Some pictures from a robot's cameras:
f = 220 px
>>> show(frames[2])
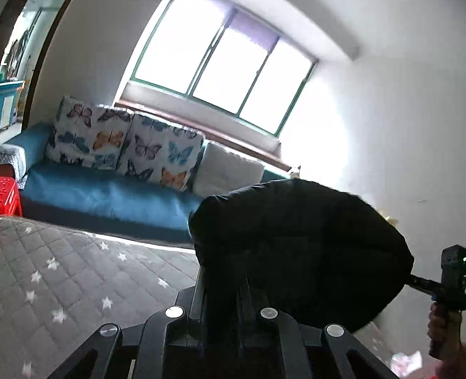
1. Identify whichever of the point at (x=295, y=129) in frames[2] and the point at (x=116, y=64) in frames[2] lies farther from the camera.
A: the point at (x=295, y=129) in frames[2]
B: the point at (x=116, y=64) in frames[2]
A
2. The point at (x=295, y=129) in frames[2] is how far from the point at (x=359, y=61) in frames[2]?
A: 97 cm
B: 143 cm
B
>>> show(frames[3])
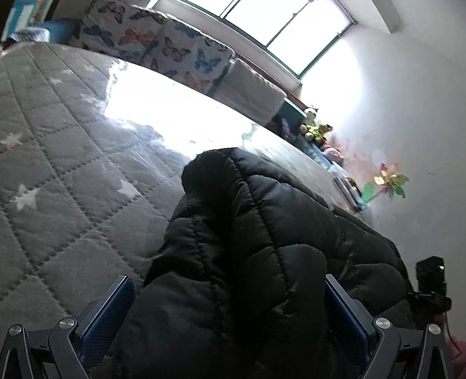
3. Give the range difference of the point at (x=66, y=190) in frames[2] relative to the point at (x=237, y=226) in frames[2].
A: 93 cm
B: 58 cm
A
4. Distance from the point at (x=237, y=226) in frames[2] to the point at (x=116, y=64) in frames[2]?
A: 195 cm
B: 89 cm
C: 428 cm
A
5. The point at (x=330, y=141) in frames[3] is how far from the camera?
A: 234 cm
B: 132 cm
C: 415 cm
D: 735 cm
A
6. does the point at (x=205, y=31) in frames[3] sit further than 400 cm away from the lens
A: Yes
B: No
B
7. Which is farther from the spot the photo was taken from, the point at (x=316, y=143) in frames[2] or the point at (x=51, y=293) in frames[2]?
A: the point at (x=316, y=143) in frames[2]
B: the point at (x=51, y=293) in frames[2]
A
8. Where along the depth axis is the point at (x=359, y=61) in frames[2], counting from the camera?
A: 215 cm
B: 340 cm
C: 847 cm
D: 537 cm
A
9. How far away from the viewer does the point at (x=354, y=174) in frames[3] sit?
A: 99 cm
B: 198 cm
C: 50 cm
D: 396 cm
B
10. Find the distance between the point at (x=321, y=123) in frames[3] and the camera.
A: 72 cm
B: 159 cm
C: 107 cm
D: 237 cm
D
